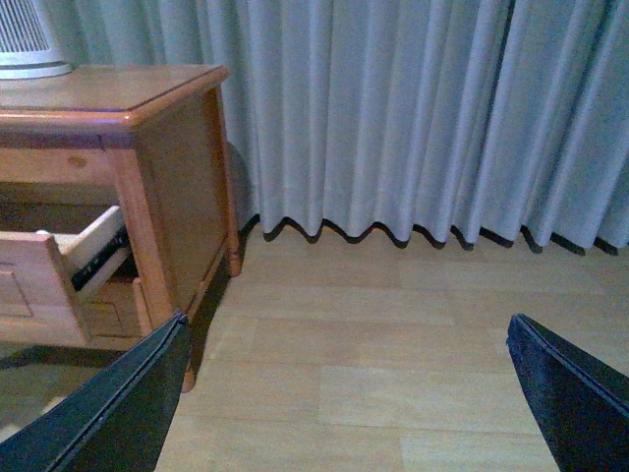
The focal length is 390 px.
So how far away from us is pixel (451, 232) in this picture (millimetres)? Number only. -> 1204
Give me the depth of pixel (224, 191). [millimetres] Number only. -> 832
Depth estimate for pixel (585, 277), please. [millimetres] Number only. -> 1019
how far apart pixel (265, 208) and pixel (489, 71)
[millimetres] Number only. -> 637
